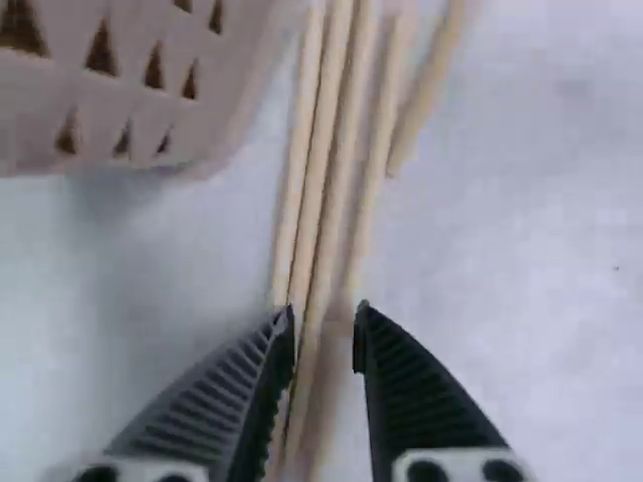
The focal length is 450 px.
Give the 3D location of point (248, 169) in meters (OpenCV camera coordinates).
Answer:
(-0.023, -0.023, 0.143)

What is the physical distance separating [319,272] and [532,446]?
0.084 metres

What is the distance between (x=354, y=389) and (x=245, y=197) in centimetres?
7.1

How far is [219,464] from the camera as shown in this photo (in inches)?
3.07

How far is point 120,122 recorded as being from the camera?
8.5 centimetres

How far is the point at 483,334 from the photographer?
0.138 meters

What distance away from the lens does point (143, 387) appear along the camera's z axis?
0.159 metres

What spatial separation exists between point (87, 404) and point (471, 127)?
160 mm

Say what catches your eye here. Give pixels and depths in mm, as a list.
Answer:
- white table [522, 251]: 133 mm
- basket [120, 90]: 80 mm

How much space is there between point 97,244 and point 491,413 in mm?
139

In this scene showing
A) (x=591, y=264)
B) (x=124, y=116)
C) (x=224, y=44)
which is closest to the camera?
(x=124, y=116)

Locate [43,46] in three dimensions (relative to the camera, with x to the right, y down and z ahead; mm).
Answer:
(-37, -26, 61)

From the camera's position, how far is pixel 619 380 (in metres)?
0.132

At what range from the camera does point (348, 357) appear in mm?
146

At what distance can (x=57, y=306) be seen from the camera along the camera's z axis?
0.160 m

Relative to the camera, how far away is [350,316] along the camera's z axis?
0.144m

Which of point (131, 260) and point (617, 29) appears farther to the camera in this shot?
point (131, 260)

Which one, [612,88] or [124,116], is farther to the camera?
[612,88]
